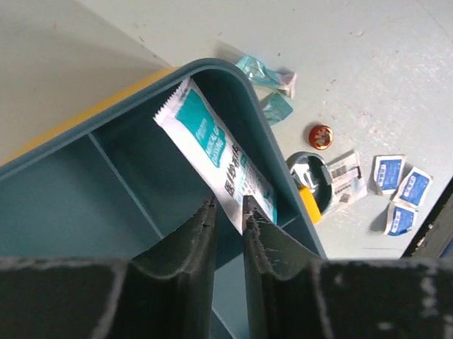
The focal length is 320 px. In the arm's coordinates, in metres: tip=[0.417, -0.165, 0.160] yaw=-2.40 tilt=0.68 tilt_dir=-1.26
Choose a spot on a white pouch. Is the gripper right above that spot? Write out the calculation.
White pouch: pixel (187, 119)
Where the gripper would land: (228, 201)
Error right in the picture ≈ -0.017 m
Error up in the picture ≈ 0.039 m
Picture right, in the arm's axes = (cos(yaw), sin(yaw)) = (cos(-2.40), sin(-2.40)) = (-0.737, -0.675)
Picture up, in the arm's axes = (-sin(yaw), cos(yaw)) = (0.675, -0.737)
Move = error right × picture right + error up × picture up = -0.017 × (-0.737, -0.675) + 0.039 × (0.675, -0.737) = (0.039, -0.017) m
Target = tip + move = (0.417, -0.165) + (0.039, -0.017) = (0.456, -0.182) m
Length of the move = √(0.039² + (-0.017)²) = 0.043 m
Lined up (within 0.02 m)? 0.043 ≥ 0.02, so no
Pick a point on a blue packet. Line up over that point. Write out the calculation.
Blue packet: pixel (402, 214)
Where the gripper would land: (228, 201)
Error right in the picture ≈ 0.280 m
Error up in the picture ≈ -0.112 m
Picture right, in the arm's axes = (cos(yaw), sin(yaw)) = (cos(-2.40), sin(-2.40)) = (-0.737, -0.675)
Picture up, in the arm's axes = (-sin(yaw), cos(yaw)) = (0.675, -0.737)
Move = error right × picture right + error up × picture up = 0.280 × (-0.737, -0.675) + (-0.112) × (0.675, -0.737) = (-0.282, -0.106) m
Target = tip + move = (0.417, -0.165) + (-0.282, -0.106) = (0.135, -0.271) m
Length of the move = √((-0.282)² + (-0.106)²) = 0.301 m
Already lined up (within 0.02 m)? 0.301 ≥ 0.02, so no
